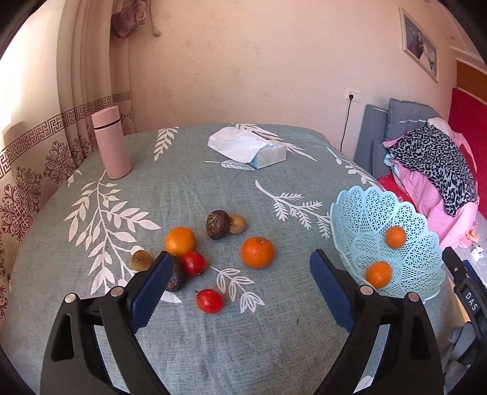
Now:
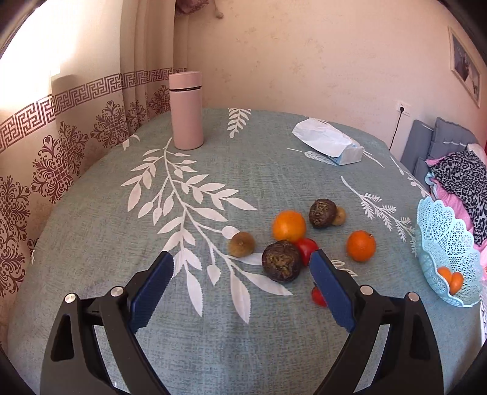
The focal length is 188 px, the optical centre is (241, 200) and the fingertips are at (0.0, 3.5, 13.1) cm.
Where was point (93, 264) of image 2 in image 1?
[48, 285]
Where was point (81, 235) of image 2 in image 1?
[39, 264]
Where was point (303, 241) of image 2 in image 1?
[189, 253]
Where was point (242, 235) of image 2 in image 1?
[137, 254]
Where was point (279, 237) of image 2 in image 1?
[169, 251]
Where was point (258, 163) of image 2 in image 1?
[170, 183]
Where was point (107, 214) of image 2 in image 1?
[55, 246]
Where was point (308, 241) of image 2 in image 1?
[191, 253]
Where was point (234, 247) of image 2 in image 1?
[132, 264]
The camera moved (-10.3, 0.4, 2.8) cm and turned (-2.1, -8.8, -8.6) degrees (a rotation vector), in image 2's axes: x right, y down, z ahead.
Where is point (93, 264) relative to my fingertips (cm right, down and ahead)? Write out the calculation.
Same point in image 1: (48, 285)
Lens distortion: too large to triangulate
Estimated depth ≈ 15.4 cm
Right of the camera ≈ -16.7 cm
Down from the camera ≈ 7.2 cm
Offset = (right, down, depth) - fingertips = (-16.7, 7.2, 15.4) - (0.0, 3.5, 13.1) = (-16.7, 3.7, 2.3) cm
Between the fingers? no
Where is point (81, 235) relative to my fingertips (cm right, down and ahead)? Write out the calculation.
Same point in image 1: (39, 264)
Lens distortion: too large to triangulate
Estimated depth ≈ 17.3 cm
Right of the camera ≈ -20.5 cm
Down from the camera ≈ 4.5 cm
Offset = (right, down, depth) - fingertips = (-20.5, 4.5, 17.3) - (0.0, 3.5, 13.1) = (-20.5, 1.0, 4.2) cm
Between the fingers? no
